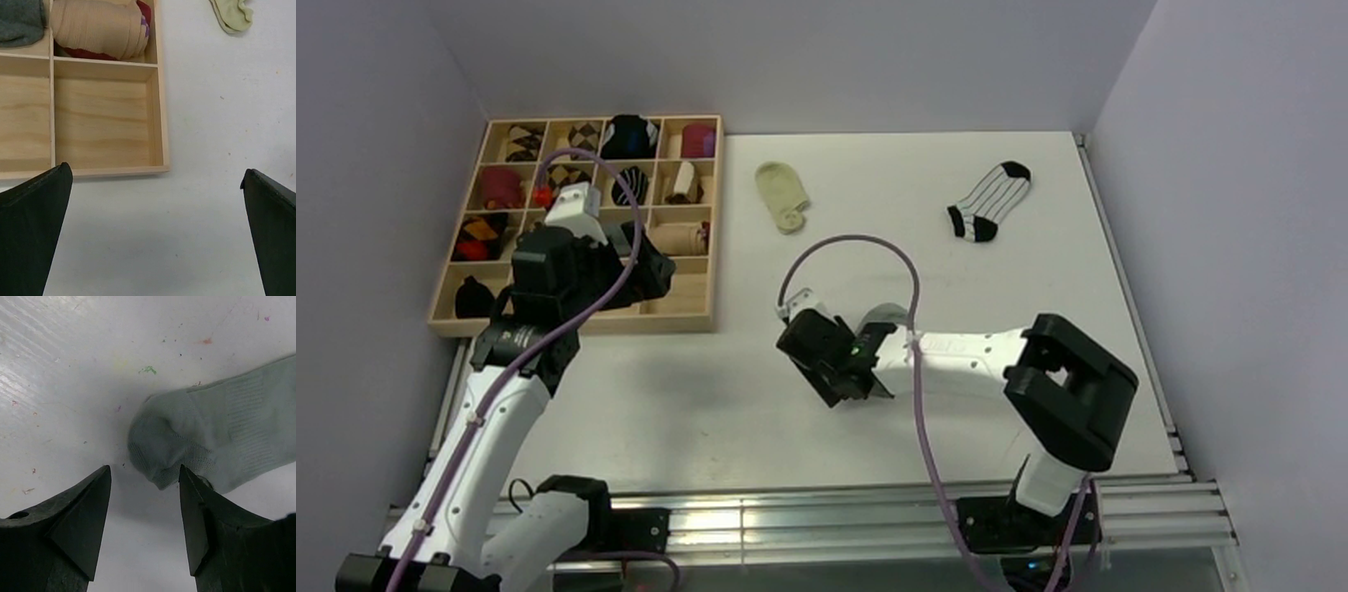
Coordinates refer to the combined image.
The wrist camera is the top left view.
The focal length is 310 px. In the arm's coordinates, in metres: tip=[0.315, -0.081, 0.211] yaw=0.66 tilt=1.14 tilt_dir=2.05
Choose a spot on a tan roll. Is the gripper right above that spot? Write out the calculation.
Tan roll: pixel (100, 27)
Spot straight below the gripper: (97, 191)
Offset right in the picture ≈ -0.016 m
Offset up in the picture ≈ 0.158 m
Picture right, in the arm's axes = (cos(yaw), sin(yaw)) = (cos(0.66), sin(0.66)) = (0.790, 0.613)
Picture up, in the arm's axes = (-sin(yaw), cos(yaw)) = (-0.613, 0.790)
Move = offset right × picture right + offset up × picture up = -0.016 × (0.790, 0.613) + 0.158 × (-0.613, 0.790) = (-0.109, 0.115) m
New position = tip + move = (0.315, -0.081) + (-0.109, 0.115) = (0.206, 0.034) m
Length of the move = √((-0.109)² + 0.115²) = 0.158 m
Lined up (within 0.02 m)? 0.158 ≥ 0.02, so no
